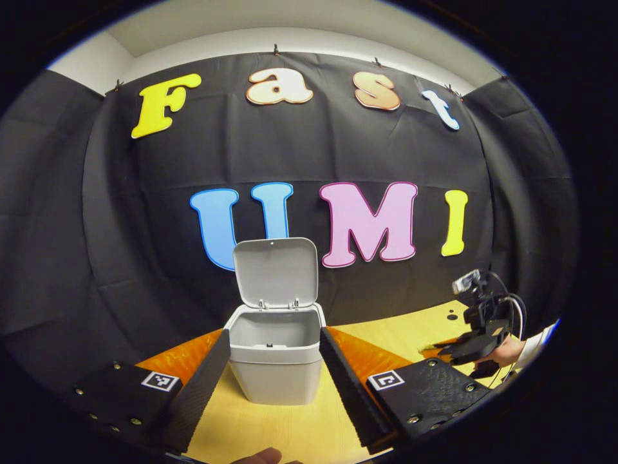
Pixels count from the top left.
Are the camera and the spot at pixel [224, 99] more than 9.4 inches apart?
yes
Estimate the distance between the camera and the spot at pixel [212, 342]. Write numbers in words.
four inches
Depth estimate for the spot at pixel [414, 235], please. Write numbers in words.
twenty-eight inches
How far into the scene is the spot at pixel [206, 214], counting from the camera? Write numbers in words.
twenty-four inches
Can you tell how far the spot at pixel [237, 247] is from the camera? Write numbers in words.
eighteen inches
